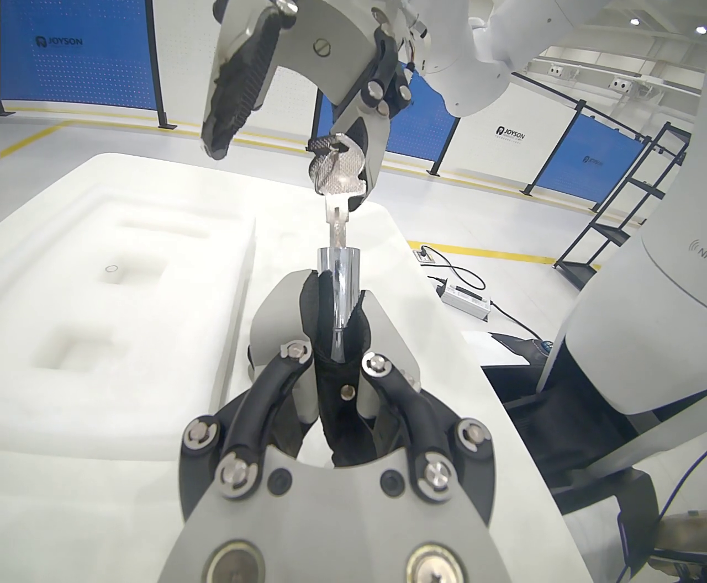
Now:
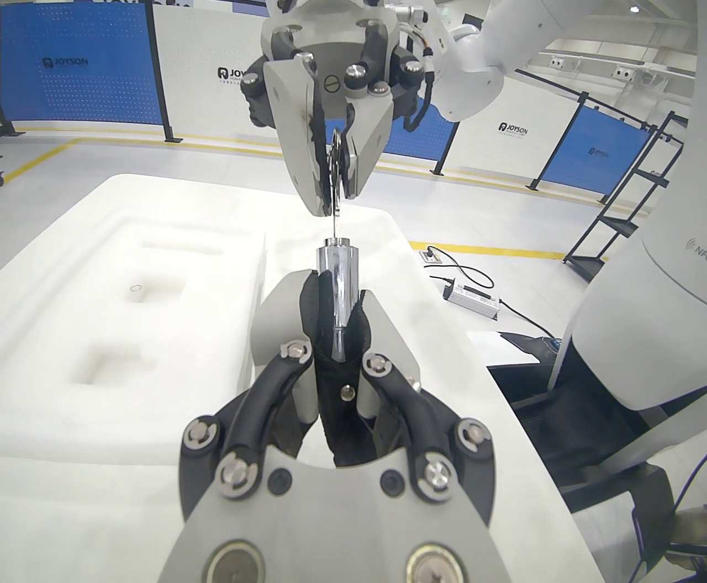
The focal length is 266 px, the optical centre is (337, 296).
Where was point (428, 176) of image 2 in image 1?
[424, 176]
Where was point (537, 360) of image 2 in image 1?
[527, 361]
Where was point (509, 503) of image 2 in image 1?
[502, 507]
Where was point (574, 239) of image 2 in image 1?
[565, 245]
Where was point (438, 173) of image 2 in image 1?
[435, 174]
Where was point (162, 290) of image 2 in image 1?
[140, 272]
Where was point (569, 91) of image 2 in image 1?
[567, 99]
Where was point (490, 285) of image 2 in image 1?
[482, 286]
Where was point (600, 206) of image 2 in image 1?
[592, 214]
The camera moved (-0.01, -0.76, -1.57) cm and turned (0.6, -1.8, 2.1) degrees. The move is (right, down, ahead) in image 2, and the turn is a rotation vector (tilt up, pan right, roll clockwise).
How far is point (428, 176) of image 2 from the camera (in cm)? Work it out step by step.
Match in image 1: (424, 176)
Lens distortion: small
With the camera's turn undone = (424, 176) rotated by (-0.6, 1.8, -2.1) degrees = (428, 175)
Disparity in y = 175 - 176 = -1 px, too small to triangulate
Depth: about 299.6 cm
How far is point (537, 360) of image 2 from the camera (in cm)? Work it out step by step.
Match in image 1: (527, 361)
Lens distortion: small
With the camera's turn undone = (527, 361) rotated by (-0.6, 1.8, -2.1) degrees = (543, 358)
Disparity in x = 543 - 537 = 6 px, too small to triangulate
Depth: about 66.5 cm
